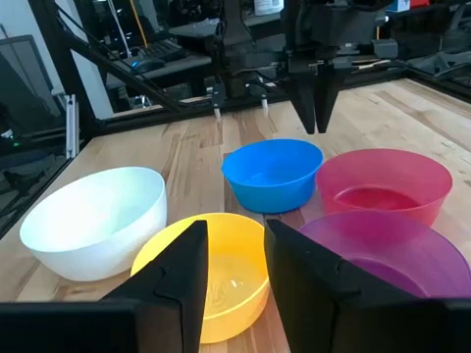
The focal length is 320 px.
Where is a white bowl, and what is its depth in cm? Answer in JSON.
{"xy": [89, 226], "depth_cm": 39.6}
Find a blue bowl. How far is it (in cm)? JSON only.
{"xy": [270, 168], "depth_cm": 43.7}
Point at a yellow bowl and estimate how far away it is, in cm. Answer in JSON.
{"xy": [237, 288], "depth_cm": 27.5}
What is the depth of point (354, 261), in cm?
27.4
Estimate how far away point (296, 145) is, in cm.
41.1
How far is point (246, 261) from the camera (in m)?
0.293
